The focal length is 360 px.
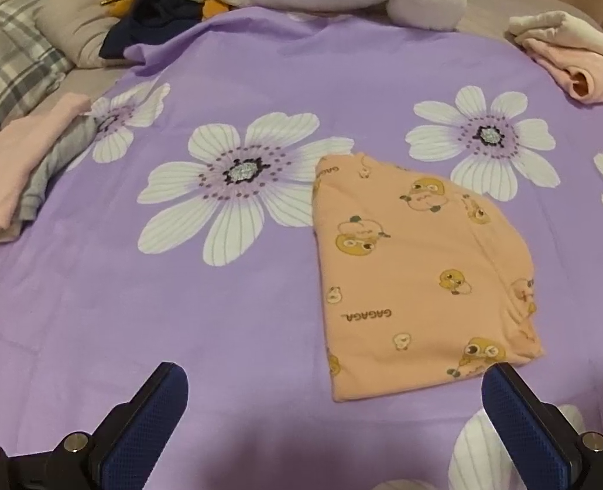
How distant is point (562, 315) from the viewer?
272 millimetres

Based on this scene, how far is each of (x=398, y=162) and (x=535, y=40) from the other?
467 millimetres

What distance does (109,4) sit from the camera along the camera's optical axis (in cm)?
64.8

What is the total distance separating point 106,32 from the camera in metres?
0.65

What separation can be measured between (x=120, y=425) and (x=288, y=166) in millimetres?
363

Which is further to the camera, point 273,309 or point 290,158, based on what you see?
point 290,158

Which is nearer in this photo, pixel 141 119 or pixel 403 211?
pixel 403 211

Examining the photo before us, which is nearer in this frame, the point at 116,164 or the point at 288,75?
the point at 116,164

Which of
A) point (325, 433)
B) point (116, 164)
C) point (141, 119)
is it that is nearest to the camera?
point (325, 433)

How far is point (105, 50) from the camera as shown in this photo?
60.3cm

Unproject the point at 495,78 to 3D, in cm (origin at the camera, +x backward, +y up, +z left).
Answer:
(-50.6, 29.1, -32.3)

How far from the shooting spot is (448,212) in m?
0.31

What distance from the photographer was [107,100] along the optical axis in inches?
21.73

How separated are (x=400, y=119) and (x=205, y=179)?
0.900 feet

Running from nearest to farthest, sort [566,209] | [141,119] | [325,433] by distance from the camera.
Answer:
[325,433]
[566,209]
[141,119]

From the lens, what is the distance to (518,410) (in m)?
0.07

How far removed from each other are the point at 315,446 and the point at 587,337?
0.27m

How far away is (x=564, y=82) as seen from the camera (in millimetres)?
467

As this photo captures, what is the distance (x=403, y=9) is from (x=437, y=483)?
0.64 metres

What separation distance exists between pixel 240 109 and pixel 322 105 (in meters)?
0.12

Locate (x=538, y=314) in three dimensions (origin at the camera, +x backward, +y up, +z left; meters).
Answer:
(-0.275, -0.063, -0.216)

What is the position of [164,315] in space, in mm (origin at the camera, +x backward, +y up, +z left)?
(-296, -60, 121)

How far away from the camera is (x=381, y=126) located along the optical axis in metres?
0.46
